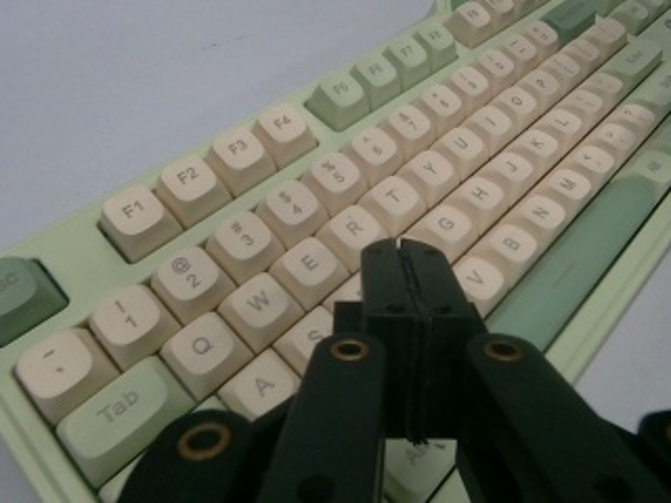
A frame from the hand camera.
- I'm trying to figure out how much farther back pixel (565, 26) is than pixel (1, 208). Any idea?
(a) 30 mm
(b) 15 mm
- (a)
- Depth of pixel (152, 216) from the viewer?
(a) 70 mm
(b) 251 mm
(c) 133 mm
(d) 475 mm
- (c)
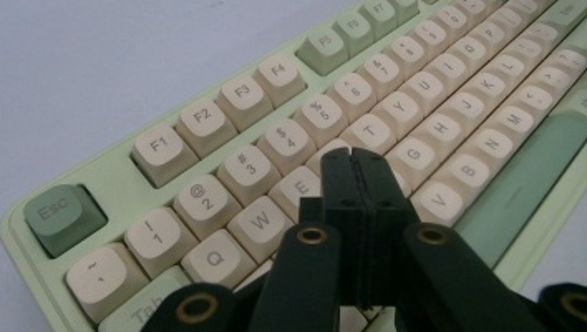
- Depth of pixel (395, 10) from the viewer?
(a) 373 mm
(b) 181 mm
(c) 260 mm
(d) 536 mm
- (b)
